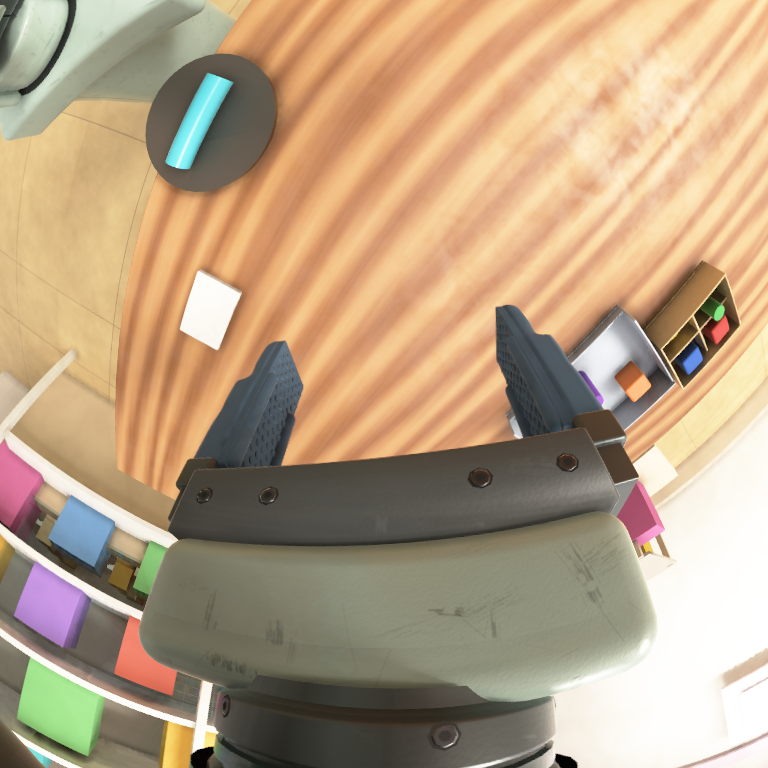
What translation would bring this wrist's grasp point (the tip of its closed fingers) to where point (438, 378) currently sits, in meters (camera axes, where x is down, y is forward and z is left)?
(0.009, 0.272, -0.065)

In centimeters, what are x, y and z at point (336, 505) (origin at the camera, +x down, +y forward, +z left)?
(2.3, 6.1, 0.9)

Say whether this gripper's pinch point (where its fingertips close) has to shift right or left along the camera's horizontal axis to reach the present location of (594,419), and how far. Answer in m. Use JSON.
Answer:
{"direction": "right", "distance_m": 0.050}

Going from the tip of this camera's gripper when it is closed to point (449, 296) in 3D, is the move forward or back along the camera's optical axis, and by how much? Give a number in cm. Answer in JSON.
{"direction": "forward", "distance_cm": 20.4}

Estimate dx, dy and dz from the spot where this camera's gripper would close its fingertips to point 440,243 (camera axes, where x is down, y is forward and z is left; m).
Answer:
(-0.127, 0.168, -0.054)

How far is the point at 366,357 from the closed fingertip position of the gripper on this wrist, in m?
0.255

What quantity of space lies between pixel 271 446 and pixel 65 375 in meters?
2.363

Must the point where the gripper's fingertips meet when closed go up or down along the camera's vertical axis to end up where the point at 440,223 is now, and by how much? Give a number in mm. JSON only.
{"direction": "up", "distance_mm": 144}

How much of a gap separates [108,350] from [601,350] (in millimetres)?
2030

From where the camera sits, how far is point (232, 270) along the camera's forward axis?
33.6cm

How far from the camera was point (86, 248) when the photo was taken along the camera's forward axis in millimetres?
1035

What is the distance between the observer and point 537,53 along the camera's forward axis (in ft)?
0.614

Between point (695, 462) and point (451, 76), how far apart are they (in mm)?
3086

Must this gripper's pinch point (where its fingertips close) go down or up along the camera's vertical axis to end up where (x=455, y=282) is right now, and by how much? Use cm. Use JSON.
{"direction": "up", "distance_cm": 9.3}

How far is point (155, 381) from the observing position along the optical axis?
431mm

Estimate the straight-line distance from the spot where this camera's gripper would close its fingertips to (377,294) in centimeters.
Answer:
22.0

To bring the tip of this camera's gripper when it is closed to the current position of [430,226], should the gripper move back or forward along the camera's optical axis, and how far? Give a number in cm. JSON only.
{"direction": "forward", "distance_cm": 15.8}

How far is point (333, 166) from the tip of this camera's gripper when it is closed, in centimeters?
23.2

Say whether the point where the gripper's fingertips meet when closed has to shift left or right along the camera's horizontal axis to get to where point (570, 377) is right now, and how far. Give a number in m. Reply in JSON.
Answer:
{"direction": "right", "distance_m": 0.052}

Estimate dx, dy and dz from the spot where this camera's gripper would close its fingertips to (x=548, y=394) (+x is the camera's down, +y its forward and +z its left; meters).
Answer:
(0.019, -0.065, -0.043)
